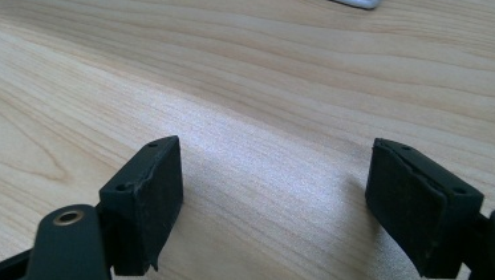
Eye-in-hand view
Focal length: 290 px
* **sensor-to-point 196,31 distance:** 0.15m
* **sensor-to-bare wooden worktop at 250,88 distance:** 0.13m
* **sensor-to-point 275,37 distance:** 0.15m
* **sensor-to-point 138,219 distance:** 0.06m
